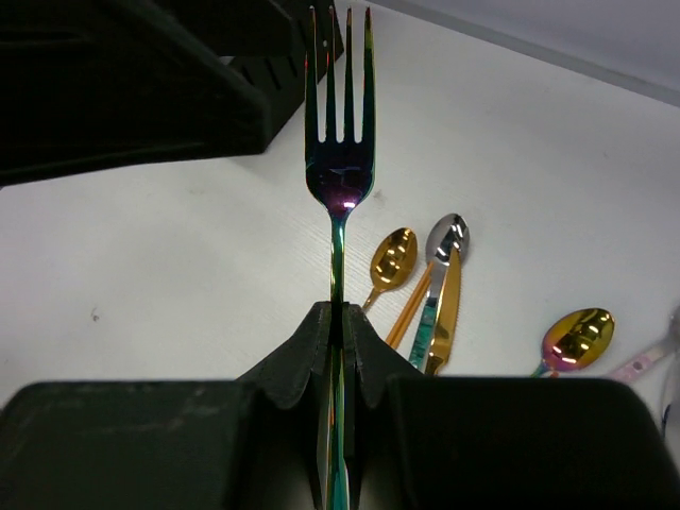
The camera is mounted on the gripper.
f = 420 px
Between the silver spoon at x=446, y=236 and the gold spoon at x=393, y=258, the distance is 57 millimetres.
From where the picture was taken, the silver spoon at x=446, y=236 is about 412 millimetres away.
Of the gold spoon at x=393, y=258 and pixel x=171, y=172, the shallower in depth is the gold spoon at x=393, y=258.
In this photo, of pixel x=39, y=193 and pixel x=125, y=18, the one closer to the camera is pixel x=125, y=18.
Pixel x=27, y=83 and pixel x=604, y=22 differ in depth, and the closer of them is pixel x=27, y=83.
Pixel x=509, y=265 has a depth from the camera of 414 millimetres.
In camera coordinates, pixel x=459, y=121 has a depth of 489 millimetres.
